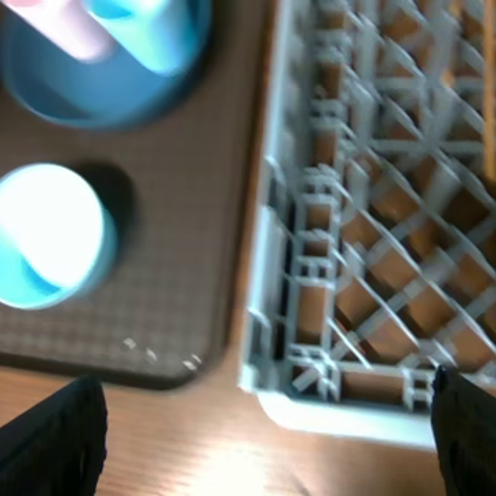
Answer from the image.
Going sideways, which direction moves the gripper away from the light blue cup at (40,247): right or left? Right
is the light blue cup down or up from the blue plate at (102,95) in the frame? Down
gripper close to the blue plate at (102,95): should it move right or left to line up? Left
